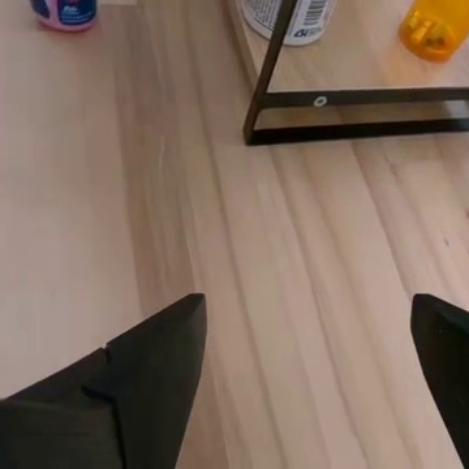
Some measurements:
Question: Suppose the white-capped bottle at (310, 31) gets flicked horizontally so it leaves the picture as soon as possible. Does it go left or right?
Answer: right

Question: Which direction in the camera image, right or left, would you advise sending the gripper so it ends up nearer the pink bottle at (76, 20)?
Answer: left

Question: In standard pixel coordinates, does the pink bottle at (76, 20) have a larger x-coordinate than the white-capped bottle at (310, 31)?
Answer: no

